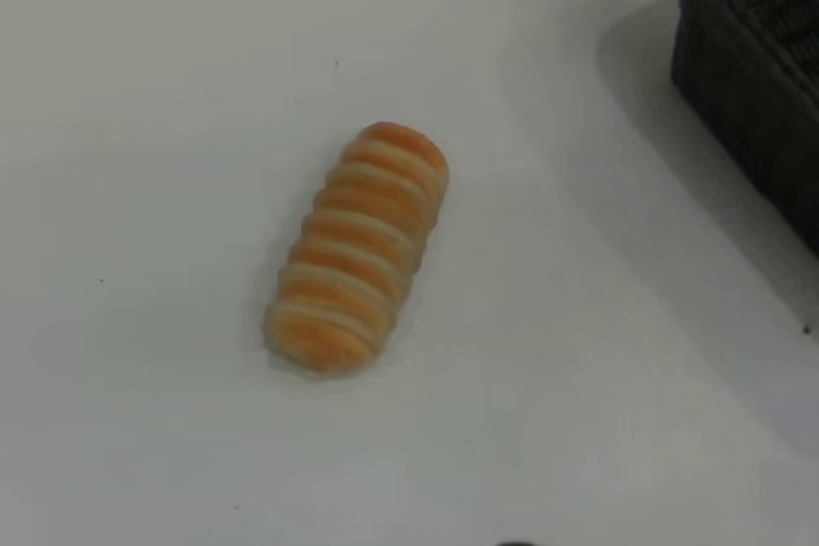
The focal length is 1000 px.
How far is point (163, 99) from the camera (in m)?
0.58
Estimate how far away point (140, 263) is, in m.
0.54
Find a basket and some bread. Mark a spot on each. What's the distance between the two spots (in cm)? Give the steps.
Basket: pixel (754, 79), depth: about 53.1 cm
Bread: pixel (357, 252), depth: about 50.4 cm
Gap in the image plane: about 22.8 cm
Depth gap = 53.1 - 50.4 = 2.7 cm
Total distance = sqrt(gap in the image plane^2 + depth gap^2) = sqrt(22.8^2 + 2.7^2) = 23.0 cm
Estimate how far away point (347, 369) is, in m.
0.52
